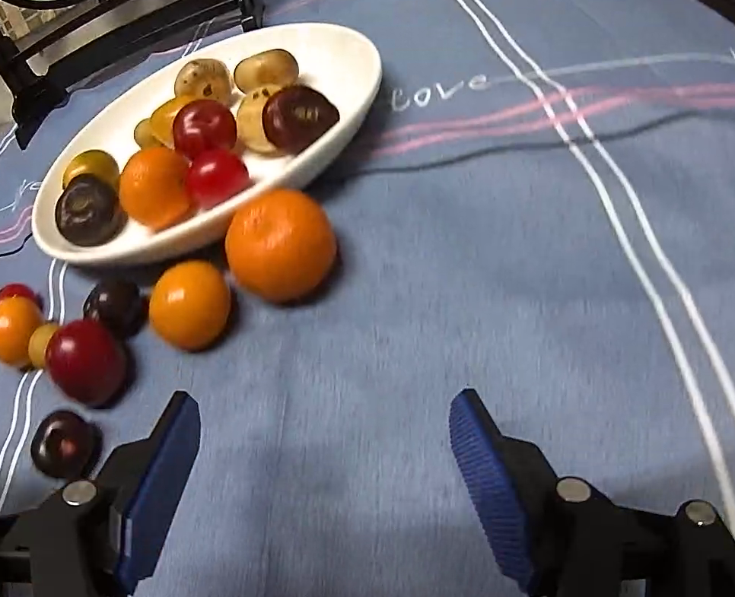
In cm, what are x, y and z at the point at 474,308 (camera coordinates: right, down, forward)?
(4.0, 0.4, 17.2)

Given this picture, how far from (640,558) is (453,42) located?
0.33m

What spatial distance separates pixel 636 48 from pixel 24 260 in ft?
1.51

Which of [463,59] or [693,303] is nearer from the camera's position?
[693,303]

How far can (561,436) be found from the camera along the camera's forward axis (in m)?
0.14

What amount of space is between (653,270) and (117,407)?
233 mm

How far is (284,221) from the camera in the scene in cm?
17.8

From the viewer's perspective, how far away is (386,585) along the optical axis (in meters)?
0.12

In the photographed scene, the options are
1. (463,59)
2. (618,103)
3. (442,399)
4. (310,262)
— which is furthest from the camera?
(463,59)

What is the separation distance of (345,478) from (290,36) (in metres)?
0.33

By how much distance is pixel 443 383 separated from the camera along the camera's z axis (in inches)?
6.17

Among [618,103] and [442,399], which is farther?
[618,103]

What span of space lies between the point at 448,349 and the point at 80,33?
139.6 cm

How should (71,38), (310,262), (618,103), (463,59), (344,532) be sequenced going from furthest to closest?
(71,38)
(463,59)
(618,103)
(310,262)
(344,532)

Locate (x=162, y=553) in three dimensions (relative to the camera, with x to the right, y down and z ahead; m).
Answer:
(-0.070, 0.092, 0.137)

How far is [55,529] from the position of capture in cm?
5.9

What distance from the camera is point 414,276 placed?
0.616 ft

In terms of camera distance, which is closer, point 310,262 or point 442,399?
point 442,399

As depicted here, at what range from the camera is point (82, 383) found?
0.17m

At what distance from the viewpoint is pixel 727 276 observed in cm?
14.8

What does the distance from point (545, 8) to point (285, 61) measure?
21.6cm

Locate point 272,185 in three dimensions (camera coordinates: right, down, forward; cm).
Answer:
(-4.1, -4.9, 19.8)

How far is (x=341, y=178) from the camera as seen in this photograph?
0.778ft
